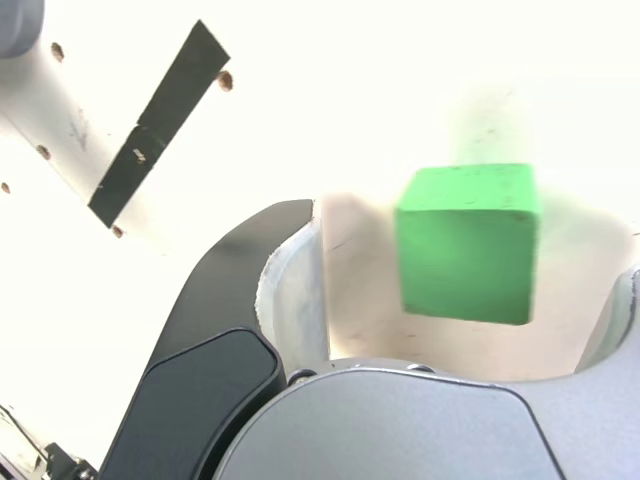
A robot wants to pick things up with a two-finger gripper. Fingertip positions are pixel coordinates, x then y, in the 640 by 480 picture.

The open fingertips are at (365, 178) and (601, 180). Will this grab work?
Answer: Yes

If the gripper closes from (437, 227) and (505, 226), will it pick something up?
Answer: No

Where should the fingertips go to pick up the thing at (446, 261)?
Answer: [[386, 225], [570, 228]]

